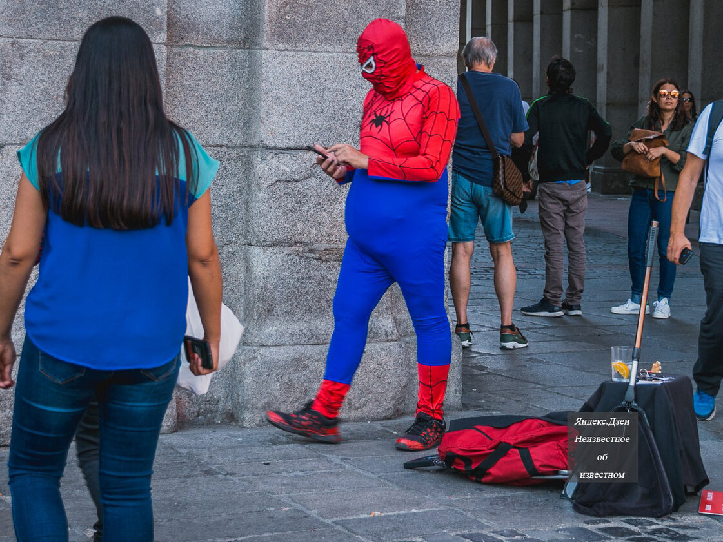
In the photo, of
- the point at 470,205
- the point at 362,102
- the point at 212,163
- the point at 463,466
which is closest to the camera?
the point at 212,163

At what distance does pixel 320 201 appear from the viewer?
5632 millimetres

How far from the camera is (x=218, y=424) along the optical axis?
5.67 metres

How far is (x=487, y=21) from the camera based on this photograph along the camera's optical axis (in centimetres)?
3204

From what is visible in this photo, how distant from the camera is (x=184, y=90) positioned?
5489mm

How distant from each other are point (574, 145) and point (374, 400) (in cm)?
400

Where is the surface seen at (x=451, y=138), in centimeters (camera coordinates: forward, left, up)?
(499, -38, 57)

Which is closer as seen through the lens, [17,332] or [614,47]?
[17,332]

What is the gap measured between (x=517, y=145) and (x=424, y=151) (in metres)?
2.95

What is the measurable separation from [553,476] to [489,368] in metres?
2.69

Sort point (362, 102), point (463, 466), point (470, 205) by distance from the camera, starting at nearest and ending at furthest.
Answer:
point (463, 466)
point (362, 102)
point (470, 205)

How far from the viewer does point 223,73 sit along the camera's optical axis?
5547 mm

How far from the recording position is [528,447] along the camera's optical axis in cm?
459

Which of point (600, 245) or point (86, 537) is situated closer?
point (86, 537)

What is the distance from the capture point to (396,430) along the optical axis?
18.4 feet

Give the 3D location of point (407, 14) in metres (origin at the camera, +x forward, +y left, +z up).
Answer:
(5.87, -0.23, 1.30)

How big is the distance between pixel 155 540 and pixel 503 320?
4404mm

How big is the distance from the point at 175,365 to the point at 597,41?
74.6 ft

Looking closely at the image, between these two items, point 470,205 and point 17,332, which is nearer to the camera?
point 17,332

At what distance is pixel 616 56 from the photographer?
23.3 meters

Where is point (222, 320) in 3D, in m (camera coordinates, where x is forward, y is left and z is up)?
(3.32, 0.40, -0.14)

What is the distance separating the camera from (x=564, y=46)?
25.5 m

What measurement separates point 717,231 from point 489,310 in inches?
163
